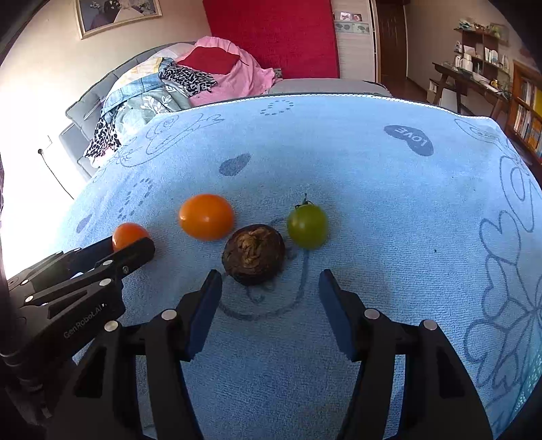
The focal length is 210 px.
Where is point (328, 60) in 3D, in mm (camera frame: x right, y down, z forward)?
(799, -2145, 2062)

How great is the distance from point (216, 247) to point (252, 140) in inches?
5.74

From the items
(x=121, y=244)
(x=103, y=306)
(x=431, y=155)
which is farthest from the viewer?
(x=431, y=155)

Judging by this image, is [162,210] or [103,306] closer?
[103,306]

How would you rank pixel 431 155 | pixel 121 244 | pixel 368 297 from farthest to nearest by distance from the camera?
pixel 431 155, pixel 121 244, pixel 368 297

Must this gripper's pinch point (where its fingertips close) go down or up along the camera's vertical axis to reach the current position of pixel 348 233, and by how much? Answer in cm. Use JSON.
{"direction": "up", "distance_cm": 2.8}

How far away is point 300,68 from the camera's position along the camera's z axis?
7.375 ft

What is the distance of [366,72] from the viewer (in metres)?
2.24

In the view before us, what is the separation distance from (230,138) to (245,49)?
3.07 meters

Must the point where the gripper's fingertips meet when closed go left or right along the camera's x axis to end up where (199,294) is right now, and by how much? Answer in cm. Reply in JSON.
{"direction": "left", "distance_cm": 3.4}

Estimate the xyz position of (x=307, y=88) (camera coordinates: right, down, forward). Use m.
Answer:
(0.324, -1.114, 1.459)

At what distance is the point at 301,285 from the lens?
127mm

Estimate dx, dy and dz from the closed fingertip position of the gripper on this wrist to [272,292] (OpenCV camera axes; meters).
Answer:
(0.002, 0.009, -0.002)

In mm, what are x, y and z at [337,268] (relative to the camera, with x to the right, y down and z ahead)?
(45, 31, 129)

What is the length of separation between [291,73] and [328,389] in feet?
10.23

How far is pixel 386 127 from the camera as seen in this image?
0.729ft

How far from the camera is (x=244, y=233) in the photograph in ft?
0.43

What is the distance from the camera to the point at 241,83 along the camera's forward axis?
1.28m

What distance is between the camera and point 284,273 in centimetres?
13.4

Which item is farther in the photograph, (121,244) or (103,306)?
(121,244)

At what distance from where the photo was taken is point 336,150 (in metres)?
0.20

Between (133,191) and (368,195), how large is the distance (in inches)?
10.61

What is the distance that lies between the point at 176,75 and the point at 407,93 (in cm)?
348.7

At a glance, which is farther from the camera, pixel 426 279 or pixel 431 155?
pixel 431 155

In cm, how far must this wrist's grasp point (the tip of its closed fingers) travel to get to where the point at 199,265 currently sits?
5.6

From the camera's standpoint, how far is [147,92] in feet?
2.50

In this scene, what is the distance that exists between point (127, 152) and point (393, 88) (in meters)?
3.97
